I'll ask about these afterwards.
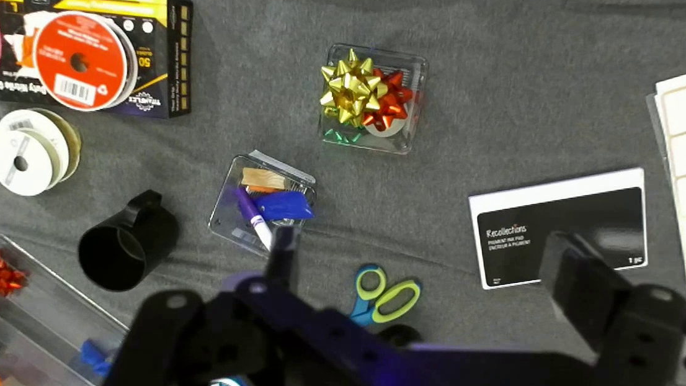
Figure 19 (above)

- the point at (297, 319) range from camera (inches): 3.8
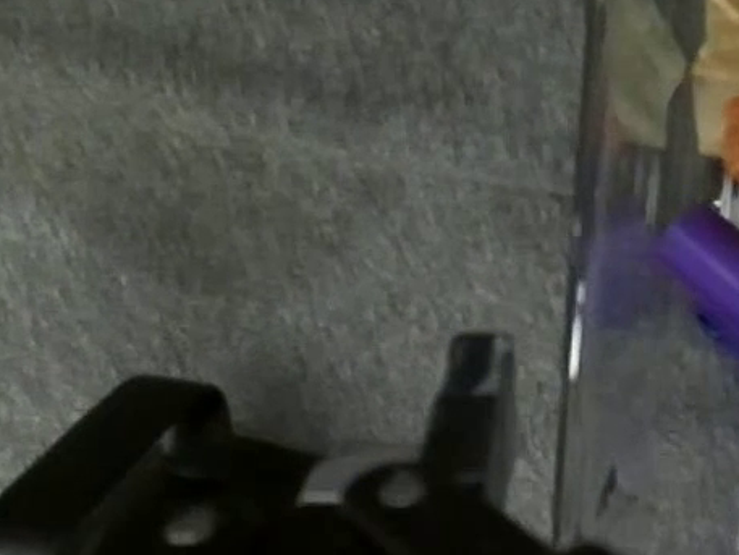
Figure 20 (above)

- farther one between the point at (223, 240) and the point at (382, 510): point at (223, 240)
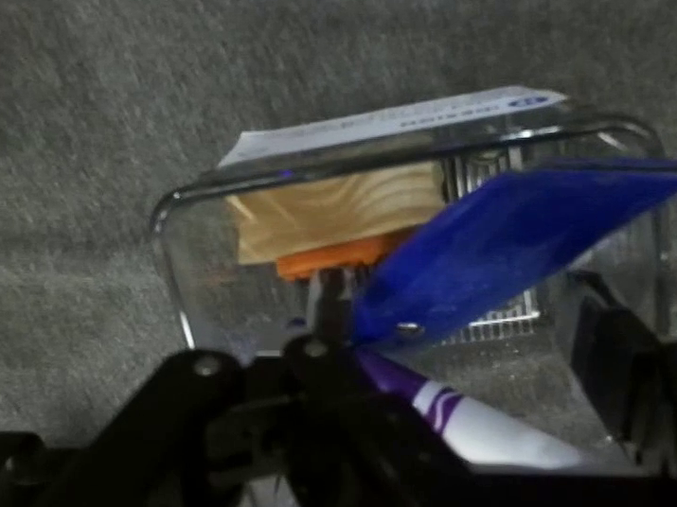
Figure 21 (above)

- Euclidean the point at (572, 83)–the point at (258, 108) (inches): 3.6
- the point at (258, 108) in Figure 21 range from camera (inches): 8.3
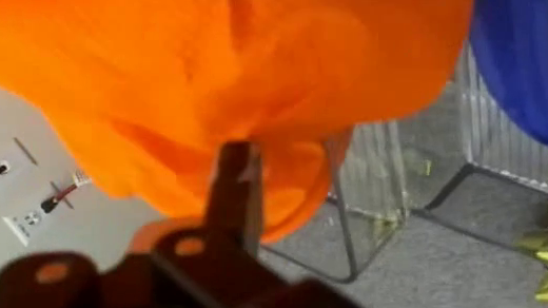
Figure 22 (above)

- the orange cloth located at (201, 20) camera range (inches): 6.0
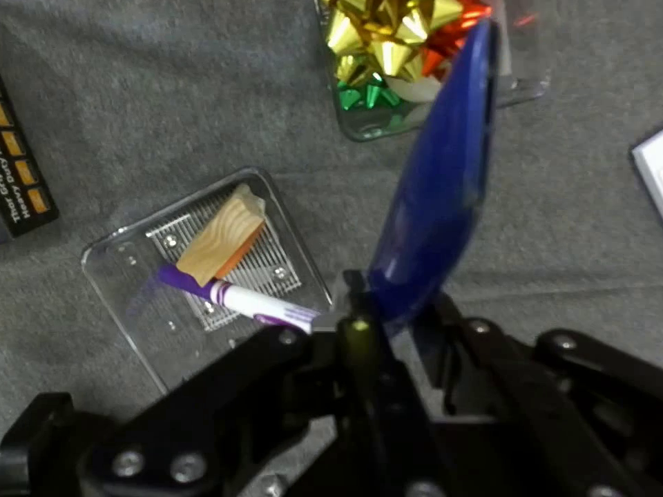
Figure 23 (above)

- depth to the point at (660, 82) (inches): 12.6
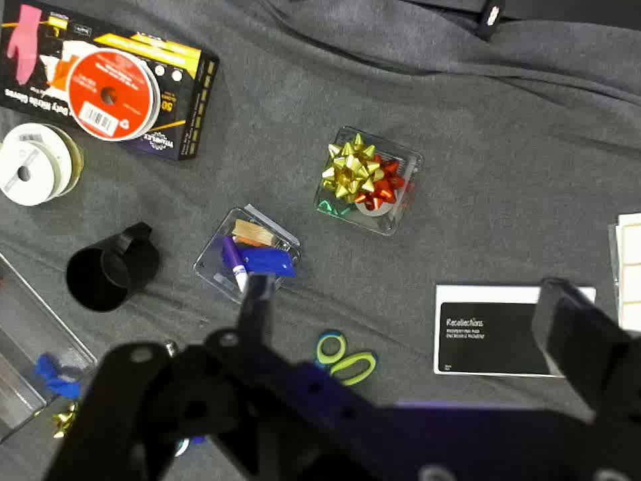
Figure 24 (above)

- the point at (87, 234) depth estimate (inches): 27.1
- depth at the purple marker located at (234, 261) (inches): 24.0
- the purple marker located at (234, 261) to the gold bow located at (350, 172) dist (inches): 7.3
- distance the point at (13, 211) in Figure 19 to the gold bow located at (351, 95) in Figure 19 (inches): 20.0
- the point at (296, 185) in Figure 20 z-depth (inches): 10.3
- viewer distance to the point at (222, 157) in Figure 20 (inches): 10.5
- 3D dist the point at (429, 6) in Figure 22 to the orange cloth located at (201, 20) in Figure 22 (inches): 1.8
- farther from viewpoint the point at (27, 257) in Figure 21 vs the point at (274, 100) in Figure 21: point at (27, 257) in Figure 21
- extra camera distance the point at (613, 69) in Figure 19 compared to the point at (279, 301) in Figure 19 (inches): 15.6
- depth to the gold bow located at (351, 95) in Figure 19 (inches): 18.3
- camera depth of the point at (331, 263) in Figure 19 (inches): 23.8
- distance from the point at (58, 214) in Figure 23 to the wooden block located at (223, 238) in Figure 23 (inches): 4.6
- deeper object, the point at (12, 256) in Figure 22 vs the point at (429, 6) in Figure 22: point at (12, 256) in Figure 22
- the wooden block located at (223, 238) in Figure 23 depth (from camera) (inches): 10.4
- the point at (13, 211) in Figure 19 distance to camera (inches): 24.7
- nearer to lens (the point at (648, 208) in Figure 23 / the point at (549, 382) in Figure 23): point at (549, 382) in Figure 23
